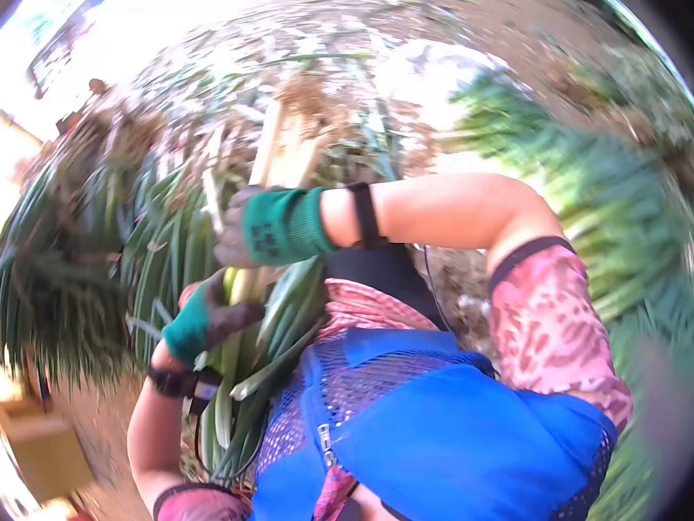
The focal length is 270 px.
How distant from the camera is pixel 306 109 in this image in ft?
0.947

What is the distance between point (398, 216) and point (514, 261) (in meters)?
0.116

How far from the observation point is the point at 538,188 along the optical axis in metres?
0.664

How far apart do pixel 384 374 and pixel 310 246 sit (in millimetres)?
149

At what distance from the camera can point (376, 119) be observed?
38.96 inches

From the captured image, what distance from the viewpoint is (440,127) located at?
928mm

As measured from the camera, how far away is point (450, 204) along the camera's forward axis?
9.11 inches

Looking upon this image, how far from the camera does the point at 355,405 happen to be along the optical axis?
0.715 ft

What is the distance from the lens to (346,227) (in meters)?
0.259

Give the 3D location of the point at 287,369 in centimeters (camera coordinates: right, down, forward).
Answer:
(-8.5, 15.8, 35.5)

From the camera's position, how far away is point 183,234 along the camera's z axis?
1.982 ft

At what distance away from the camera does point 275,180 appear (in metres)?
0.304

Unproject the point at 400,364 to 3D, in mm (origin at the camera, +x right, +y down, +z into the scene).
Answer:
(53, 101, 245)

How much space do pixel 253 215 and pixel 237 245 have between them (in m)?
0.039

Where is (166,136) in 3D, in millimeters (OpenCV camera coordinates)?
(-672, -475, 757)

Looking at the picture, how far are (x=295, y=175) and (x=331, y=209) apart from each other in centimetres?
7.7

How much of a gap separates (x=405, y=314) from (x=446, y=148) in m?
0.750

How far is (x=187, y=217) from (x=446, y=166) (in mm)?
885
